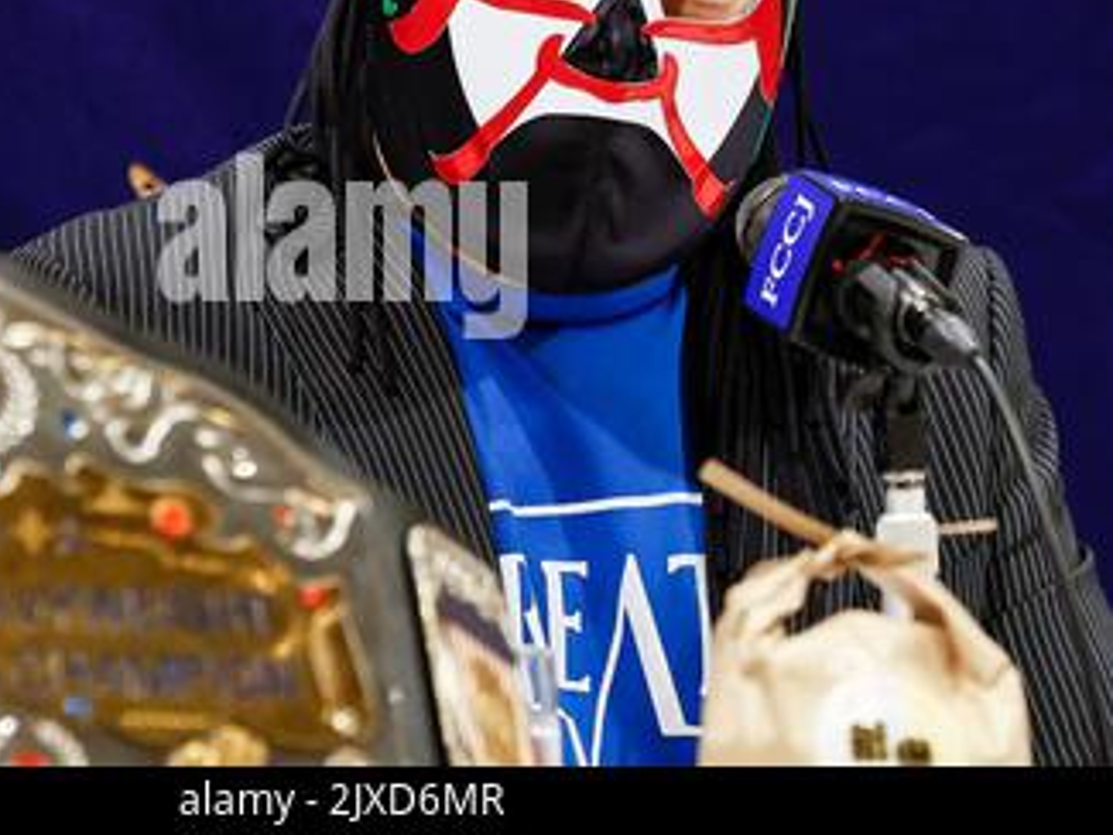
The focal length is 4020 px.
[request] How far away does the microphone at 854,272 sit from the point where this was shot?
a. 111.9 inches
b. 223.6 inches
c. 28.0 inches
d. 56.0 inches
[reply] d.
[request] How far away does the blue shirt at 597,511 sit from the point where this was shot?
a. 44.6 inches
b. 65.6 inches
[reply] b.
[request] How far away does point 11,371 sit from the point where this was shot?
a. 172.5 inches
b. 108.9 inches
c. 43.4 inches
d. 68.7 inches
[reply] c.
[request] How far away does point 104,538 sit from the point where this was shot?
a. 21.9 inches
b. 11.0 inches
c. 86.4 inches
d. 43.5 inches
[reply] d.
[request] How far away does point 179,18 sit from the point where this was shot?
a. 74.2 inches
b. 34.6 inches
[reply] a.
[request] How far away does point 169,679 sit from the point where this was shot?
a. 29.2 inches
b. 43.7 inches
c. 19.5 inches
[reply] b.
